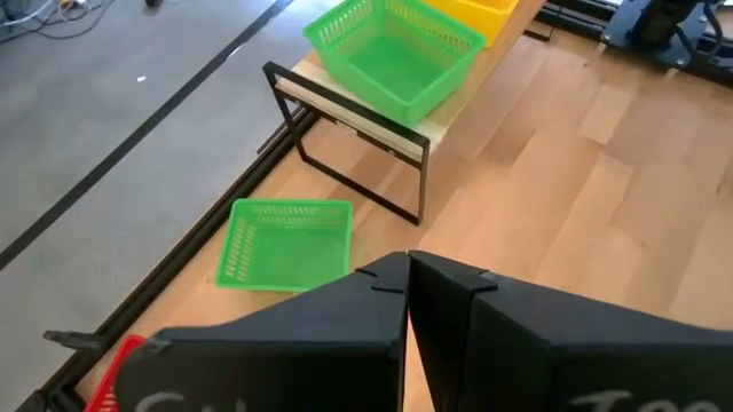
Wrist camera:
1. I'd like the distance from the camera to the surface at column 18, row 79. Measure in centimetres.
204.1
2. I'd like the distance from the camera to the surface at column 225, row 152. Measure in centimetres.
168.3
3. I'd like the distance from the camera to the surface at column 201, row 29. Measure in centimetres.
215.2
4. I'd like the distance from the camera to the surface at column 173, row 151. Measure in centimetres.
171.4
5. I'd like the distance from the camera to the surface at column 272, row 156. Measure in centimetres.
55.8
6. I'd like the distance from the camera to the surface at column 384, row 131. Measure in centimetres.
36.1
